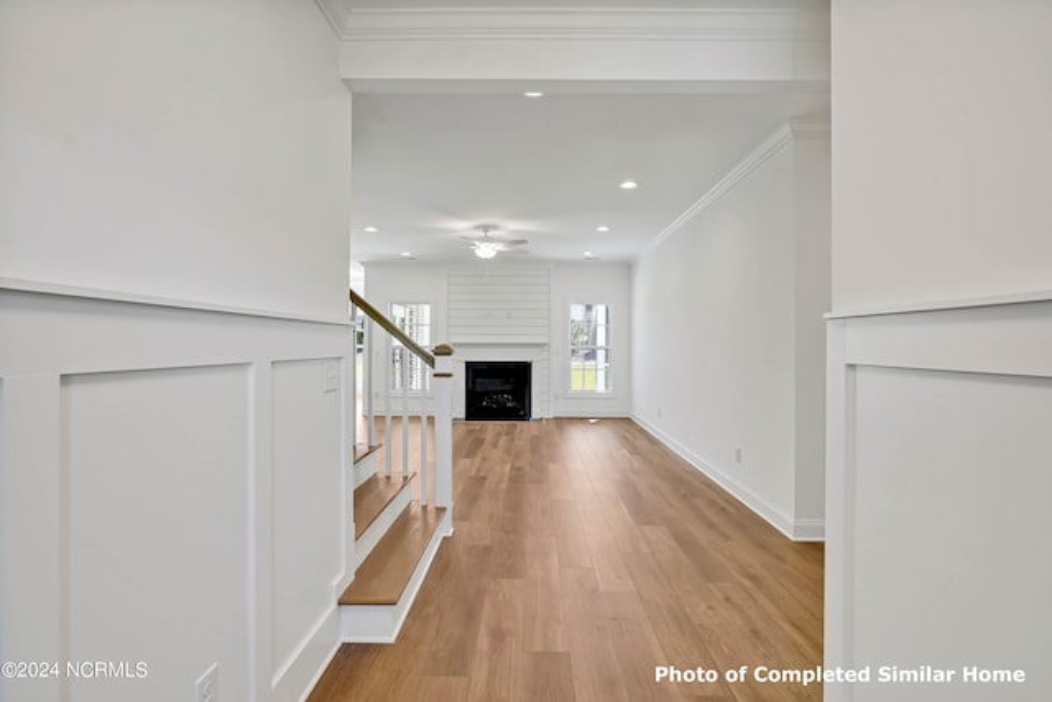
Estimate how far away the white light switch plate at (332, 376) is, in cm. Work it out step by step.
Edges: (331, 359), (331, 393)
Actual size ≈ 13.4 cm
Apparent size = 393 − 359 = 34 px
Focal length ≈ 470 px
Depth = focal length × actual size / apparent size = 470 × 13.4 / 34 = 185.2 cm
